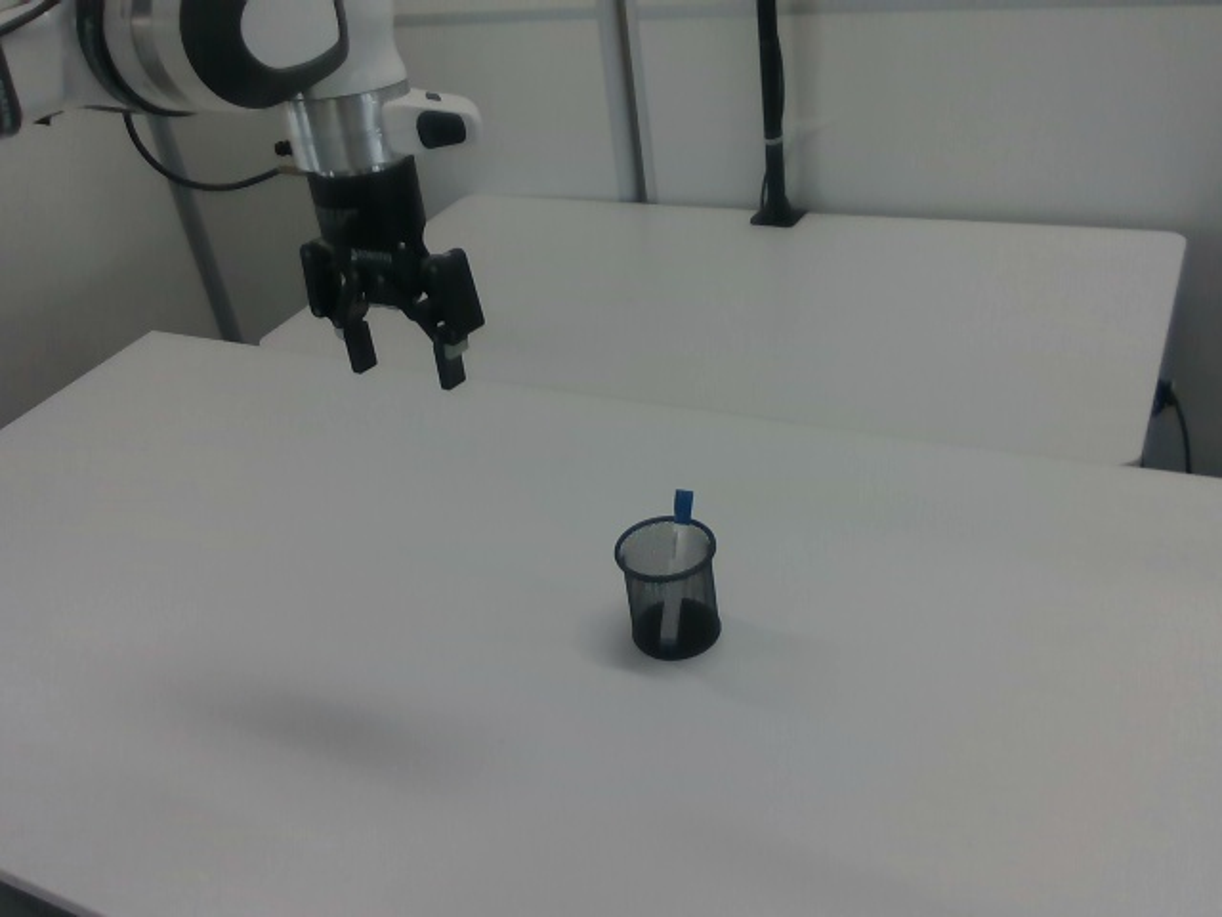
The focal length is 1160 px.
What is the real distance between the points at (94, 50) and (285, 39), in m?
0.12
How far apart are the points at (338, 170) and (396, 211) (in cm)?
4.6
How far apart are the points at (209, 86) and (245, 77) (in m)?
0.02
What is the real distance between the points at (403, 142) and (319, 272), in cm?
14.5
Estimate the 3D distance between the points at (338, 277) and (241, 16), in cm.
26.3
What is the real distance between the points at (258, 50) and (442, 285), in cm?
20.0
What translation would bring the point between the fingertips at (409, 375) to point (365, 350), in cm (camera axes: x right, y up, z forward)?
-3.7, 2.1, 1.7
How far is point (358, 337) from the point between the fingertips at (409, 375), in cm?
5.2
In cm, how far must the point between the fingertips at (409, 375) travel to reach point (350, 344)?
5.2
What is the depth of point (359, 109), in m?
0.76
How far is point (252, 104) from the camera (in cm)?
69.1
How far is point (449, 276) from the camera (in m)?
0.81
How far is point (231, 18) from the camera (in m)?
0.65
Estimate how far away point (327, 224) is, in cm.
80.7
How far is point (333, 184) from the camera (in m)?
0.80
